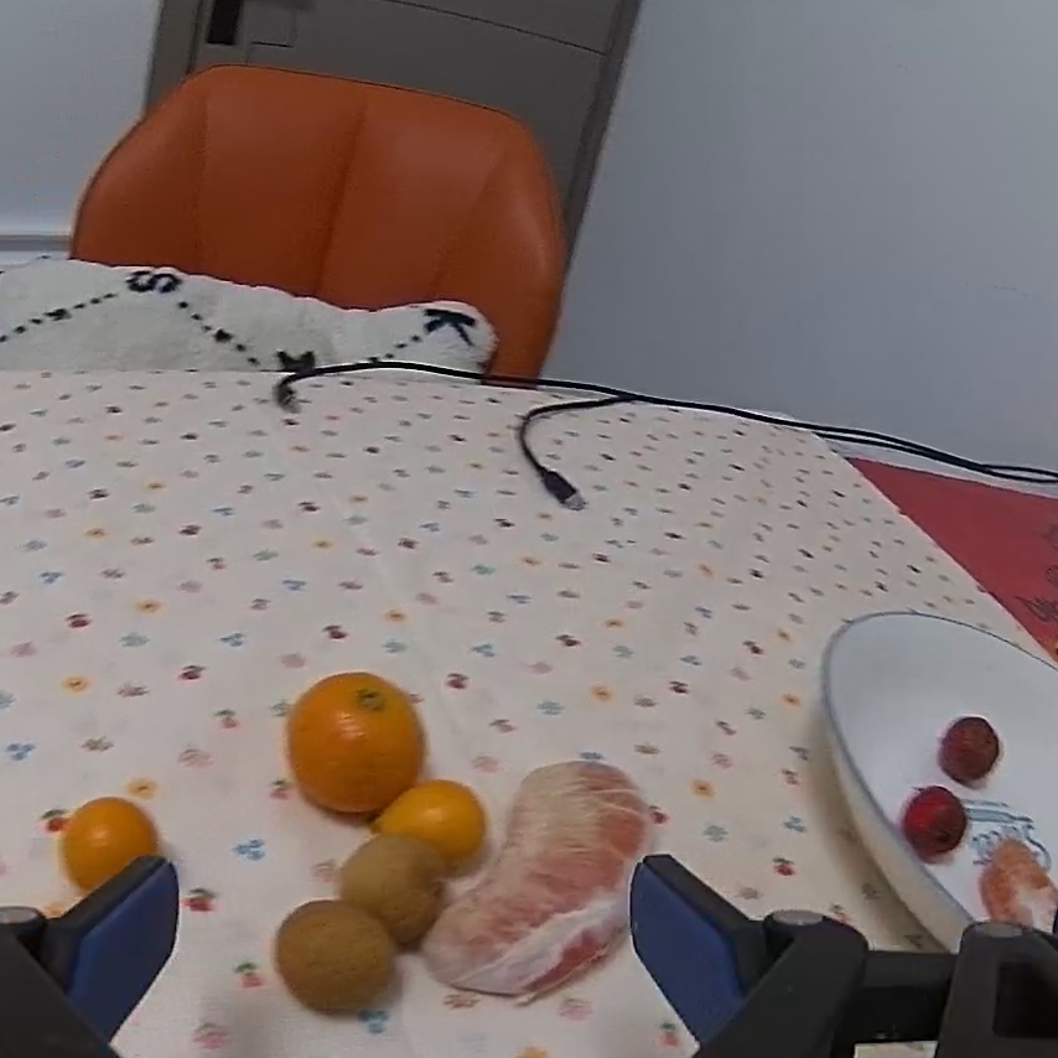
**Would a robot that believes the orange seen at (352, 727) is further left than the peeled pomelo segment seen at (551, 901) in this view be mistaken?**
no

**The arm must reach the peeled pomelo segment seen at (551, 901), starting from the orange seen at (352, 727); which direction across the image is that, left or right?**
right

